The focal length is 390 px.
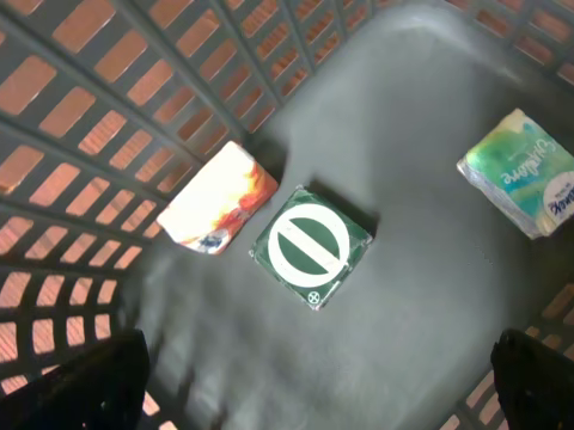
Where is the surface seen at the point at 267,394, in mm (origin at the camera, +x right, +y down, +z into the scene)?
(-13, 127, 275)

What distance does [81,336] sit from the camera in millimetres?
268

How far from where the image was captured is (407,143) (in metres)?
0.284

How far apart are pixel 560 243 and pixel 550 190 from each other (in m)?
0.040

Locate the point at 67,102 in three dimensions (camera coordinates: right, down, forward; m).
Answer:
(-0.099, -0.051, 0.184)

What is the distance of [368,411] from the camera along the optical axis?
25.6cm

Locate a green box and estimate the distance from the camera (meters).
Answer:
[311,244], 0.262 meters

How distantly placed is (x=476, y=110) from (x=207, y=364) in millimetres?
273

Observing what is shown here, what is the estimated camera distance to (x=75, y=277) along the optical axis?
0.863 ft

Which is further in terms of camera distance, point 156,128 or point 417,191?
point 417,191

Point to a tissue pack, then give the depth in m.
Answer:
(530, 173), 0.231 m

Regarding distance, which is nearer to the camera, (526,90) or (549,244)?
(549,244)

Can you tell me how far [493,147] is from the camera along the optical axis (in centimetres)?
24.3

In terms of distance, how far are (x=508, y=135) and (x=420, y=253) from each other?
97 millimetres

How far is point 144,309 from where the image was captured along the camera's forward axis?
30.8 centimetres

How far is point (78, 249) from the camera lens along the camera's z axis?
0.251 metres

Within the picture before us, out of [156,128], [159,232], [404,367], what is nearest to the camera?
[156,128]

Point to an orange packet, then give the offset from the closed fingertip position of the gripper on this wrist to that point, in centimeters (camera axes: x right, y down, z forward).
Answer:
(219, 196), offset (-5.0, -4.6, 16.1)

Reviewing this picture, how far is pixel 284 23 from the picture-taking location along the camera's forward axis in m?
0.242
